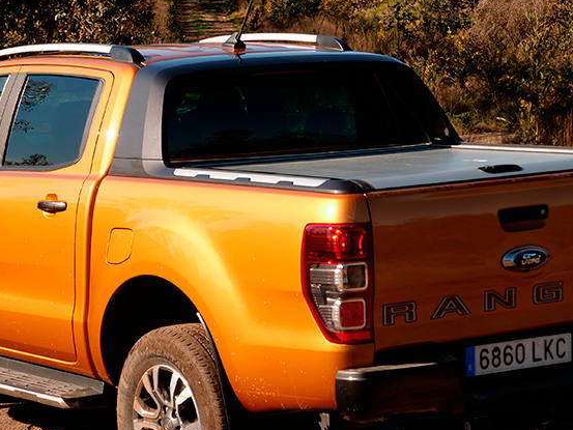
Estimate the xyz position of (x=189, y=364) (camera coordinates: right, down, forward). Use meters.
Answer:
(-0.38, 0.58, 5.00)

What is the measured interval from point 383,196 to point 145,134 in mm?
1396

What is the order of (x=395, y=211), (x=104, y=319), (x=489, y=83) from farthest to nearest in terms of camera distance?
1. (x=489, y=83)
2. (x=104, y=319)
3. (x=395, y=211)

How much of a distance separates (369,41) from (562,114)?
7.79 metres

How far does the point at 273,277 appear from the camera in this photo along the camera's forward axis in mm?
4622

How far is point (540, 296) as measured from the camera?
193 inches

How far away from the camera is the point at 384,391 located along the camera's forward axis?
4.49 meters

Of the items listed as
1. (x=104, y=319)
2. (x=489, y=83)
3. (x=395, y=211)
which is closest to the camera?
(x=395, y=211)

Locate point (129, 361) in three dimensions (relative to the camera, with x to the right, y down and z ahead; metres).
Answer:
(-0.66, 0.61, 5.35)

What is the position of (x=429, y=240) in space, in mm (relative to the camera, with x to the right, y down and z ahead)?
(505, 92, 4602)

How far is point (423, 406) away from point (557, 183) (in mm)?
1031

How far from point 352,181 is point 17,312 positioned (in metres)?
2.13

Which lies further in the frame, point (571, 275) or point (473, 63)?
point (473, 63)

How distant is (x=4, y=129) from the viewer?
6262mm

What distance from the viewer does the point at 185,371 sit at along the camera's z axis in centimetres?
502

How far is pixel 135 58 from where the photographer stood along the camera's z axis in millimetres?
5768

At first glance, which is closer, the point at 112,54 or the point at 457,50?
the point at 112,54

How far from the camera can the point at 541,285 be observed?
193 inches

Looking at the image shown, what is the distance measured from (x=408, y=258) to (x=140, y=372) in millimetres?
1366

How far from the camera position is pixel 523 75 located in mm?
18230

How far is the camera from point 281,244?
457cm

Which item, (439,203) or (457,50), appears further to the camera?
(457,50)

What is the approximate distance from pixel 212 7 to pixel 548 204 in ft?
121
